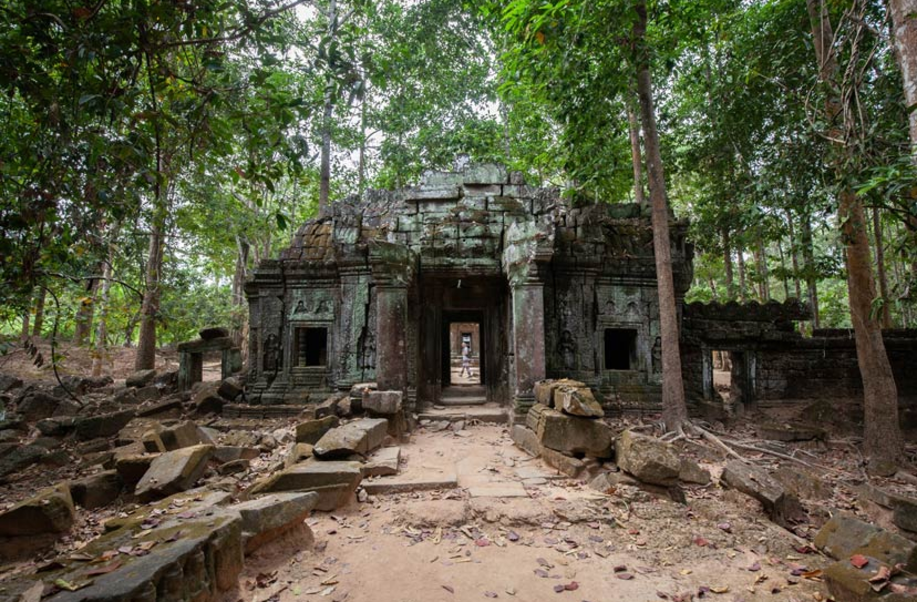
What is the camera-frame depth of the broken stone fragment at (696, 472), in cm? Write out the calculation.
Edges: (678, 476), (711, 476)
Real size across the view ≈ 35.4 cm
Apparent size = 711 - 678 = 33 px
Focal length ≈ 430 px
Depth = focal length · real size / apparent size = 430 · 35.4 / 33 = 461.3 cm
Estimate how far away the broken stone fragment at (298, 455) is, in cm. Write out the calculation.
Edges: (284, 459), (313, 445)
Real size across the view ≈ 36.0 cm
Apparent size = √((313 - 284)² + (459 - 445)²) = 32 px
Depth = focal length · real size / apparent size = 430 · 36.0 / 32 = 483.8 cm
